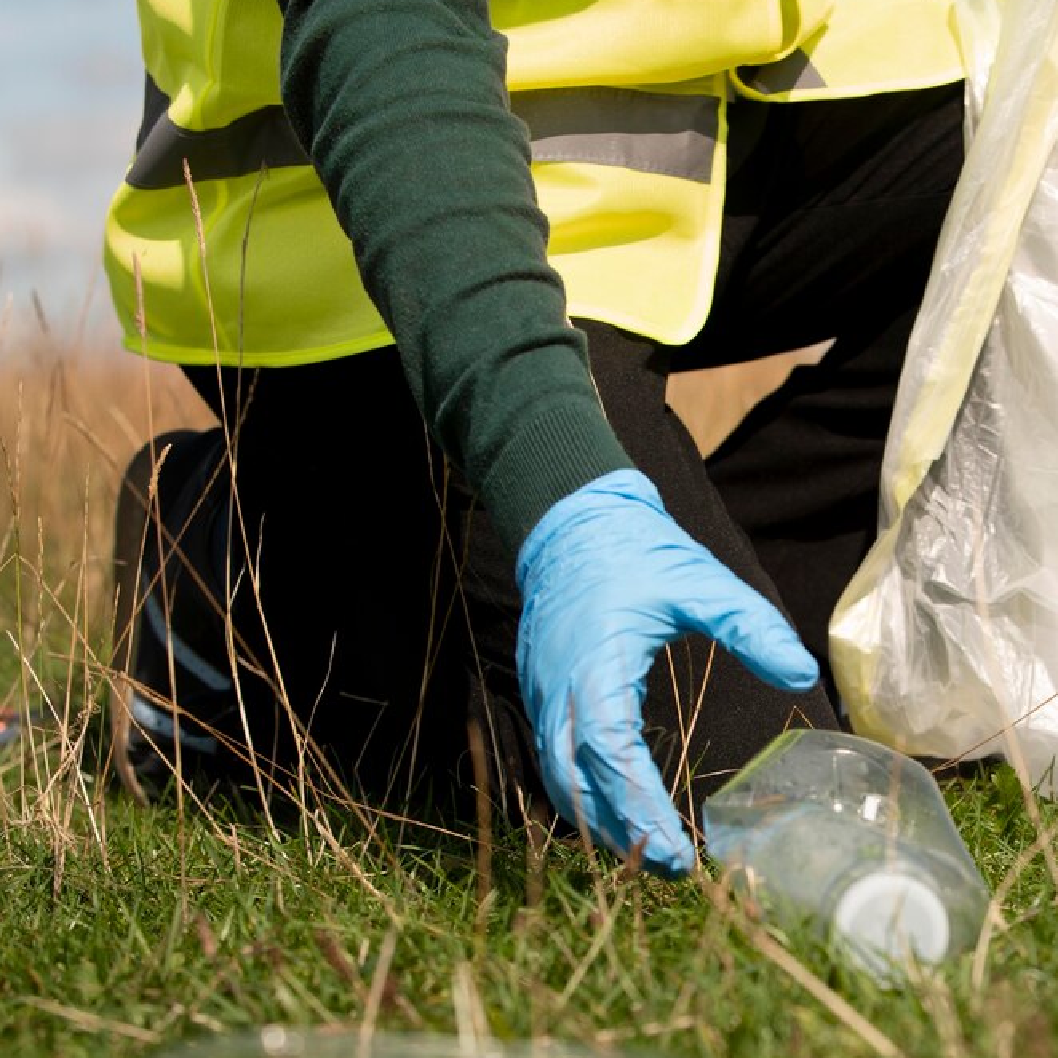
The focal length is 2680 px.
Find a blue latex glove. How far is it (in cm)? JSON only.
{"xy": [614, 643], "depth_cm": 125.8}
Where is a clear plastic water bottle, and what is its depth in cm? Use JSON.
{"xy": [849, 849], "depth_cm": 126.5}
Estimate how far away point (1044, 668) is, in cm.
148.9
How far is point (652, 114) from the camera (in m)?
1.463
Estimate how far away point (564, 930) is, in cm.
127.7
